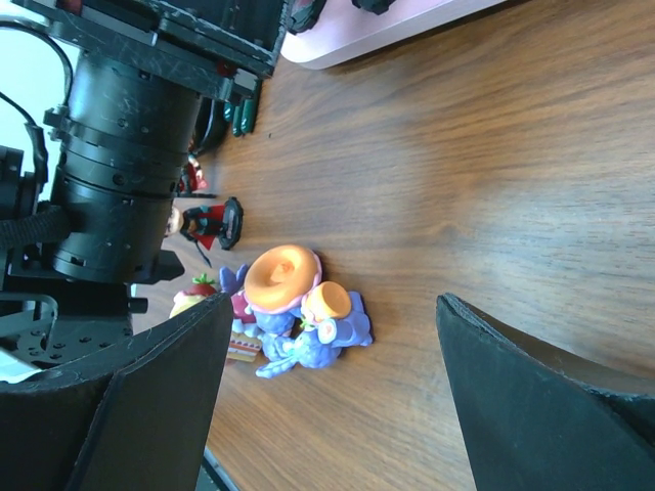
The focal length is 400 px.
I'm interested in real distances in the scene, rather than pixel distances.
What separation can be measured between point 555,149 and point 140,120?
0.608 ft

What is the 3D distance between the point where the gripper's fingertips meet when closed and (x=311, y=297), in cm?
9.8

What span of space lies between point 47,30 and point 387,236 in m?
0.19

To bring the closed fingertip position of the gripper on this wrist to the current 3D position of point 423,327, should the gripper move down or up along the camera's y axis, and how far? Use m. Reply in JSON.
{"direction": "down", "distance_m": 0.025}

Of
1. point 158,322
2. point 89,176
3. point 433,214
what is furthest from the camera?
point 158,322

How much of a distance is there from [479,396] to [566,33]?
16.9cm

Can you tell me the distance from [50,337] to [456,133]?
0.25 m

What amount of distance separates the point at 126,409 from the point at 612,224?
17.5 cm

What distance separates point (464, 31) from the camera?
22.2cm

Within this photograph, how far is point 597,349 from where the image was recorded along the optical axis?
15.7cm

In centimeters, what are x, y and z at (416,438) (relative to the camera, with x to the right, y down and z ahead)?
(4.5, 10.4, 22.2)

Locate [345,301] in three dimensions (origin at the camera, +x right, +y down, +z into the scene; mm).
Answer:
(6, 31, 249)

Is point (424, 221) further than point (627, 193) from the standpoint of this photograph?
Yes

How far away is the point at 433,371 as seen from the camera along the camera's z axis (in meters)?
0.22

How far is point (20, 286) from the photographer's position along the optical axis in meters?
0.20

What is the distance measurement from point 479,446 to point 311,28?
29.3cm

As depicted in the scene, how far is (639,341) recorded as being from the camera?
5.80 inches

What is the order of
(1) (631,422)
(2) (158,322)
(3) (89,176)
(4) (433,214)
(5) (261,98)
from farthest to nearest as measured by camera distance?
(2) (158,322), (5) (261,98), (4) (433,214), (3) (89,176), (1) (631,422)

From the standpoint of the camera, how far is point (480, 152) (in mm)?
208

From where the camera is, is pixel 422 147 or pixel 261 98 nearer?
pixel 422 147

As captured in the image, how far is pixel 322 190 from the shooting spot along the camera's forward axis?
314mm

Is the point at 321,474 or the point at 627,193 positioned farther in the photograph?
the point at 321,474

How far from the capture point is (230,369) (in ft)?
1.34

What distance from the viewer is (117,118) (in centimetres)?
17.5

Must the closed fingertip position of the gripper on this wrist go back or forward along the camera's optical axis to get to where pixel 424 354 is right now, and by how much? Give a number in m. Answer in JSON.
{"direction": "forward", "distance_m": 0.074}

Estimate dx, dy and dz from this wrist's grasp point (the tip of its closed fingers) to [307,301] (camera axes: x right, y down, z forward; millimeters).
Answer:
(-16, 13, 100)

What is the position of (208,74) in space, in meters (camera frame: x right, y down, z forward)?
(-0.055, -0.077, 0.173)
